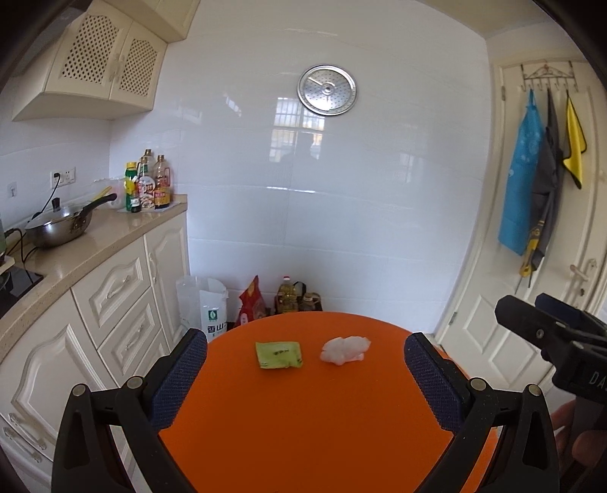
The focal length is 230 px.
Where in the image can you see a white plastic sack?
(209, 309)

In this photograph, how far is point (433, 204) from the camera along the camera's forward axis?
0.965m

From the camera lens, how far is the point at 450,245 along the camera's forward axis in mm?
1061

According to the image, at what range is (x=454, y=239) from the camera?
3.442ft

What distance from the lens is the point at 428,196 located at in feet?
3.102

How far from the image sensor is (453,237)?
1045 mm

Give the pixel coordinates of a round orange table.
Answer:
(311, 410)

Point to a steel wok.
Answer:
[57, 228]

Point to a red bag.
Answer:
(252, 302)

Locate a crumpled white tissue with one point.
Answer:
(344, 349)

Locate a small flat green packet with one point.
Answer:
(279, 354)

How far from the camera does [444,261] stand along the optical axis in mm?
1097
